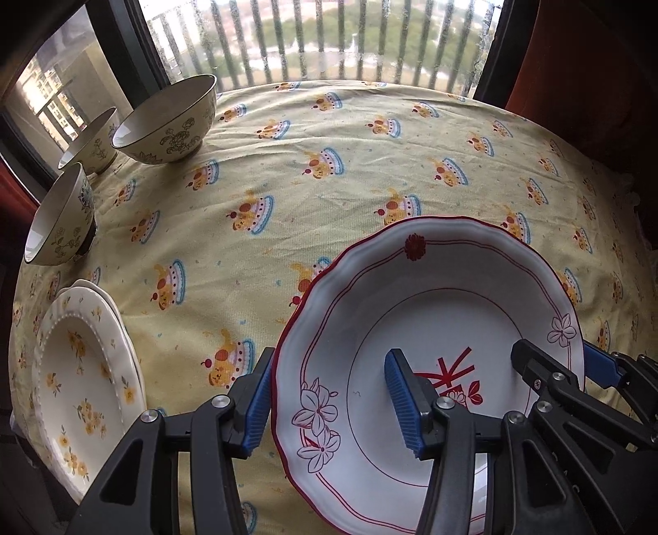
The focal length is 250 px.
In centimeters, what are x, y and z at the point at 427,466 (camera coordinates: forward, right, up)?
(10.6, 5.2, -9.8)

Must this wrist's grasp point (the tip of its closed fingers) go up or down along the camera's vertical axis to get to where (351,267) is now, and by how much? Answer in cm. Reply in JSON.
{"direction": "up", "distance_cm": 4.5}

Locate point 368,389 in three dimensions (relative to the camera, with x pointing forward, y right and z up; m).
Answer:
(0.124, 0.019, -0.053)

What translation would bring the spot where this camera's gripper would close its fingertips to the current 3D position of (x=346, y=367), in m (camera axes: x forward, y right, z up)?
(-0.008, 0.008, -0.005)

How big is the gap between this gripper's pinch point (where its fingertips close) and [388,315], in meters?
0.036

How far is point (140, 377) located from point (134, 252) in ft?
0.425

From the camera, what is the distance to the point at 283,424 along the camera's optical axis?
0.095 m

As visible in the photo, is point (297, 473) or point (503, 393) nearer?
point (297, 473)

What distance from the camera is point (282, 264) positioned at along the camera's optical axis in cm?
17.3

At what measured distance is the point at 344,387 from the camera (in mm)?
119

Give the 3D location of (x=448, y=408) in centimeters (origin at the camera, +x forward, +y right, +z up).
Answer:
(7.4, 4.1, -4.2)

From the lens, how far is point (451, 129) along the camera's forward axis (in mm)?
226

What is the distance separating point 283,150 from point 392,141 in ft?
0.349

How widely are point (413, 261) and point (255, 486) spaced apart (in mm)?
171

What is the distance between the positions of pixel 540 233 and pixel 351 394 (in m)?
0.228

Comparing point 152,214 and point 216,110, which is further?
point 216,110

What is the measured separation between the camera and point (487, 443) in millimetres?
64

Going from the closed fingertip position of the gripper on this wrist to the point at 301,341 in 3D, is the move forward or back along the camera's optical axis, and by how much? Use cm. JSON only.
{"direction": "back", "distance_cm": 2.2}

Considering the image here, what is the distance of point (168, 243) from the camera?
0.181 m

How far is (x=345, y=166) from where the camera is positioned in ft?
0.666

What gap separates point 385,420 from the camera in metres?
0.118

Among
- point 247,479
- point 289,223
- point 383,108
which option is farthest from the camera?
point 383,108

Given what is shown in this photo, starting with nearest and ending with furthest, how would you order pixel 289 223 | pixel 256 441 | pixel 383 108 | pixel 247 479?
pixel 256 441 < pixel 247 479 < pixel 289 223 < pixel 383 108

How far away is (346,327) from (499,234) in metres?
0.104

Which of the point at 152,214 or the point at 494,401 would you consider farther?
the point at 152,214

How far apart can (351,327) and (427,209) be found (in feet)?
0.400

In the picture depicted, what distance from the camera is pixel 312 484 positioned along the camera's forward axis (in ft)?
0.286
